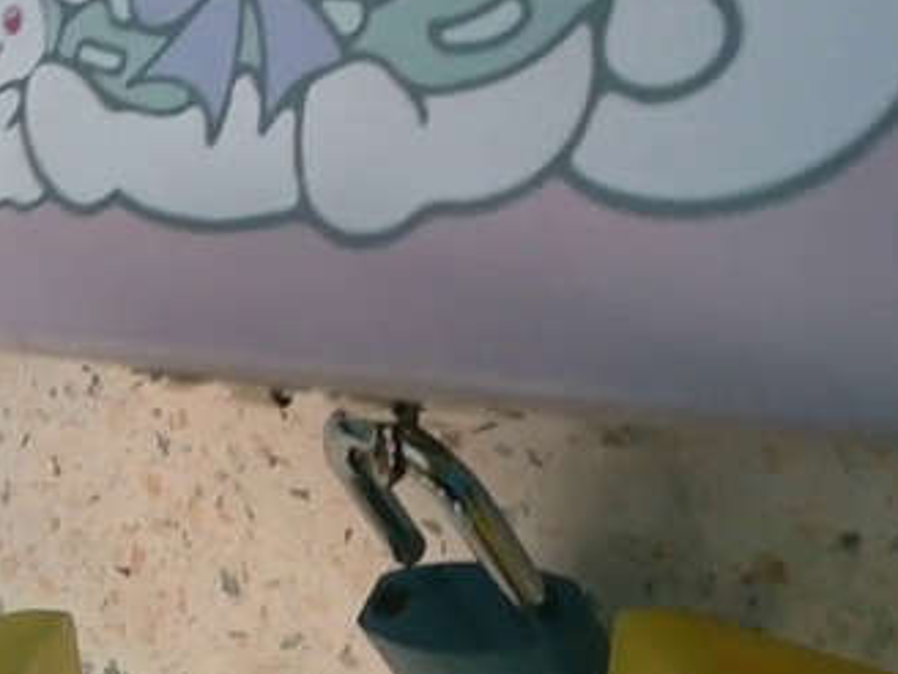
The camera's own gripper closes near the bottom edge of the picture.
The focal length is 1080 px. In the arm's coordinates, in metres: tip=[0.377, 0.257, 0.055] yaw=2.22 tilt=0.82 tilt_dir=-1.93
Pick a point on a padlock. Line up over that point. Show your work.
Padlock: pixel (488, 672)
Spot straight below the gripper: (418, 642)
Error right in the image ~ 0.007 m
Error up in the image ~ -0.003 m
Image right, in the arm's axes = (cos(yaw), sin(yaw)) = (cos(2.22), sin(2.22)) = (-0.605, 0.797)
Image up, in the arm's axes = (-sin(yaw), cos(yaw)) = (-0.797, -0.605)
Move = error right * image right + error up * image up = 0.007 * (-0.605, 0.797) + (-0.003) * (-0.797, -0.605) = (-0.002, 0.007) m
Target = tip + move = (0.377, 0.257) + (-0.002, 0.007) = (0.375, 0.264) m
Length of the move = sqrt((-0.002)**2 + 0.007**2) = 0.007 m
Lined up to begin with (within 0.02 m)? 0.007 < 0.02, so yes
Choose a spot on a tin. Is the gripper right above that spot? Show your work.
Tin: pixel (351, 9)
Spot straight below the gripper: (418, 642)
Error right in the image ~ 0.019 m (measured parallel to the ground, though from here the point appears left of the landing spot)
Error up in the image ~ 0.043 m
Image right, in the arm's axes = (cos(yaw), sin(yaw)) = (cos(2.22), sin(2.22)) = (-0.605, 0.797)
Image up, in the arm's axes = (-sin(yaw), cos(yaw)) = (-0.797, -0.605)
Move = error right * image right + error up * image up = 0.019 * (-0.605, 0.797) + 0.043 * (-0.797, -0.605) = (-0.046, -0.011) m
Target = tip + move = (0.377, 0.257) + (-0.046, -0.011) = (0.331, 0.246) m
Length of the move = sqrt((-0.046)**2 + (-0.011)**2) = 0.047 m
Lined up (within 0.02 m)? 0.047 >= 0.02, so no
